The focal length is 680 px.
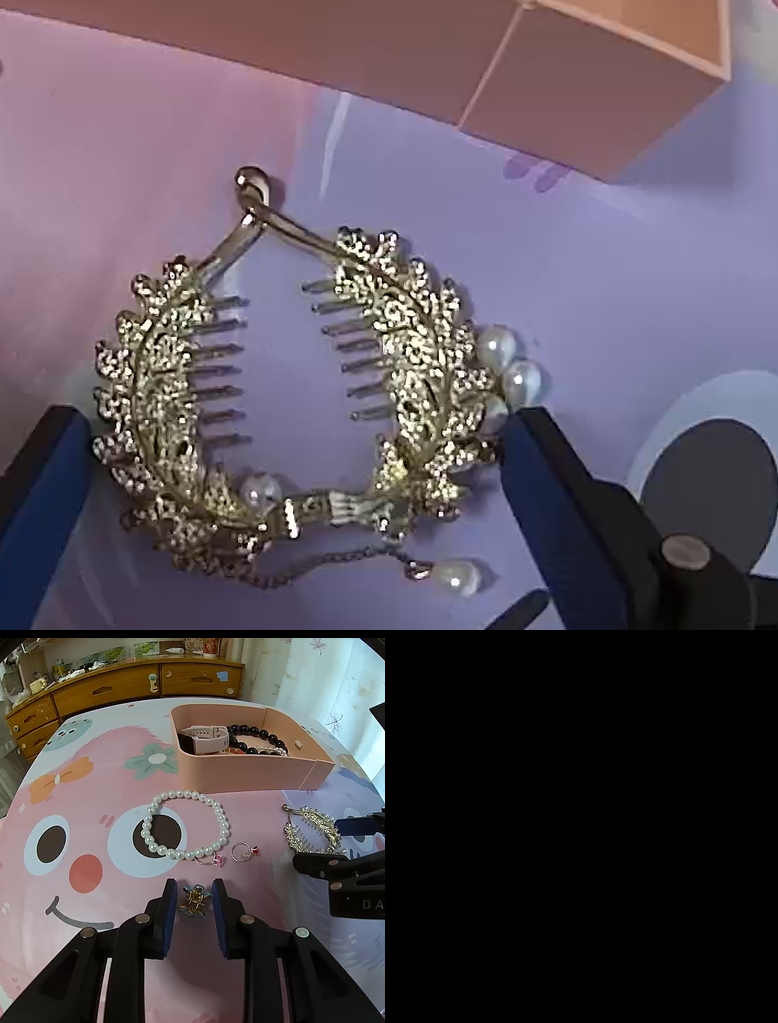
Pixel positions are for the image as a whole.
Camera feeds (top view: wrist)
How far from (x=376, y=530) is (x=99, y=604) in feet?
0.18

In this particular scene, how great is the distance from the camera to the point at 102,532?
0.12 meters

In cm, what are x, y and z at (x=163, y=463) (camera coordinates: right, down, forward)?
(-4.0, 2.8, 11.5)

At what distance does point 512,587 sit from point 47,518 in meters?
0.09

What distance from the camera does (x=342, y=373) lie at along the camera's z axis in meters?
0.13

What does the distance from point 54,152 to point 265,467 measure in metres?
0.08

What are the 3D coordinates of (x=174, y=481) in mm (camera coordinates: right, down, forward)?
(-38, 31, 114)

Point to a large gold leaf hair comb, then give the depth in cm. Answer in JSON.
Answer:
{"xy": [312, 415], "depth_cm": 12.5}

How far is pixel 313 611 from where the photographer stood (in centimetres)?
11.9

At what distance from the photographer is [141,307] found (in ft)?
0.40

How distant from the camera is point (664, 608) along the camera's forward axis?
74 mm

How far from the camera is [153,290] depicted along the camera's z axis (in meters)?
0.12

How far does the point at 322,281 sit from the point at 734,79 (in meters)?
0.12

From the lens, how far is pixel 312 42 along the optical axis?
0.391 ft

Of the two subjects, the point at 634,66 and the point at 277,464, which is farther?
the point at 277,464

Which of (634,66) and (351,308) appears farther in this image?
(351,308)

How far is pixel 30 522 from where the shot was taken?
0.274ft
